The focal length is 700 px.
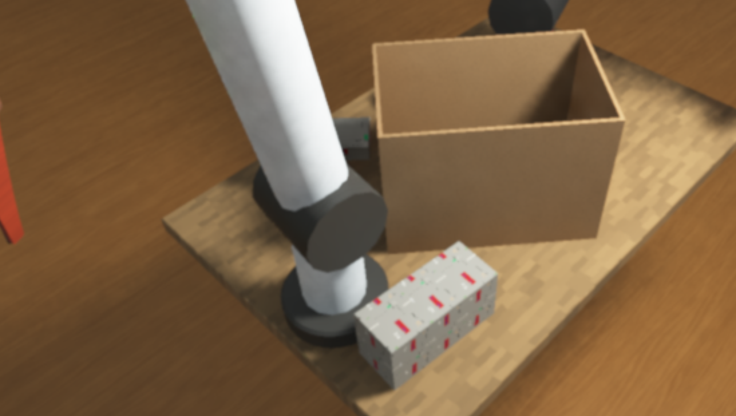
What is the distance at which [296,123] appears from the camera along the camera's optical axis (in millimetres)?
648

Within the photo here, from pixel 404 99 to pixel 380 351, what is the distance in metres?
0.400

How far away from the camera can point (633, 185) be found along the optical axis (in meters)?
1.047

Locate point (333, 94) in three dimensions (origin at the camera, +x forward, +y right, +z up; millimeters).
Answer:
(2721, -132, 445)

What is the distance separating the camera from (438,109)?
1050mm

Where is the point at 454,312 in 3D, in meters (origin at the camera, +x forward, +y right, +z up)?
(0.829, 0.103, -0.124)

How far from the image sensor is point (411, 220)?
3.083 feet

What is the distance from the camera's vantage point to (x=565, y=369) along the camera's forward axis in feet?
6.007

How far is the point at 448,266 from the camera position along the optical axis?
0.860 m

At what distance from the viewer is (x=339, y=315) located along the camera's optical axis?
885 mm

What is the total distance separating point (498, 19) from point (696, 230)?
135.3 centimetres

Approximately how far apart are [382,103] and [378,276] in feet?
0.897

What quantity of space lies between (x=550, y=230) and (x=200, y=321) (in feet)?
4.358

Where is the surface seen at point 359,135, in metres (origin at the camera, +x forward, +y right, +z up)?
(1.130, -0.014, 0.118)

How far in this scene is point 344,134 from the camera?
1.134 meters

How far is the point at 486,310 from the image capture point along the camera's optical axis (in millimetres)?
888
